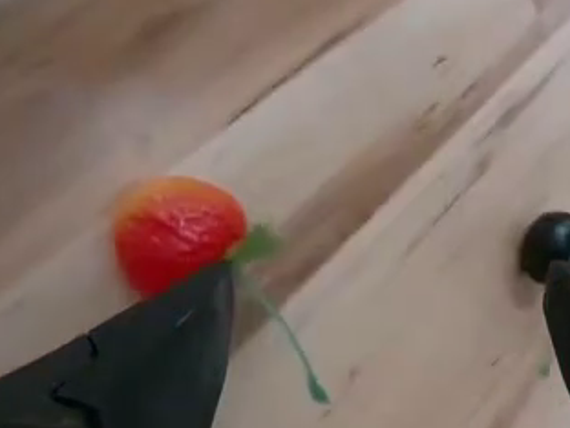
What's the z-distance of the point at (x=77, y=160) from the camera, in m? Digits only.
0.122

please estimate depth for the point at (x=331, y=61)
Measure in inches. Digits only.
6.1

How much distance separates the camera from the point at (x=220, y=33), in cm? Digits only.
13.8

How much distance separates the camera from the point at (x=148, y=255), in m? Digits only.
0.118

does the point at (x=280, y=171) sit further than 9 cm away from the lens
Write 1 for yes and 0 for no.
1

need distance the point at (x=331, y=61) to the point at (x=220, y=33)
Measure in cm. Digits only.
3.2

